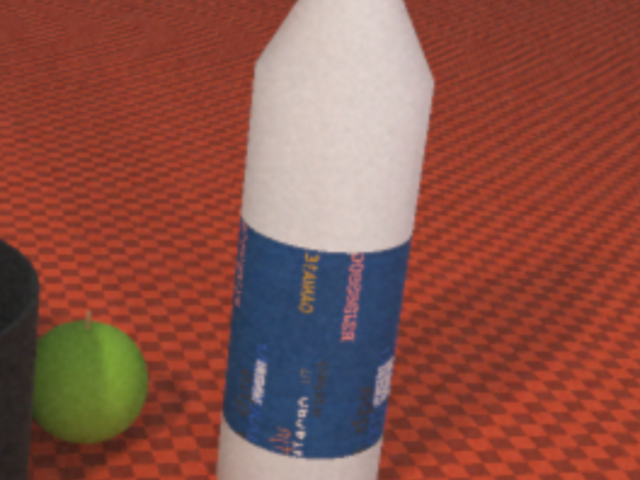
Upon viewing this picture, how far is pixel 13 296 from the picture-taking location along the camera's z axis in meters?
0.69

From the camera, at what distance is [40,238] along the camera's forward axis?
1001 millimetres

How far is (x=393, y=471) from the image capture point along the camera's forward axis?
745 millimetres

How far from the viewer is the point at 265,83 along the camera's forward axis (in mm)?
619

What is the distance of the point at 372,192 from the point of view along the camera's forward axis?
2.035 ft

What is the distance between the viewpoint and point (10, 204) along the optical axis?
106.2cm
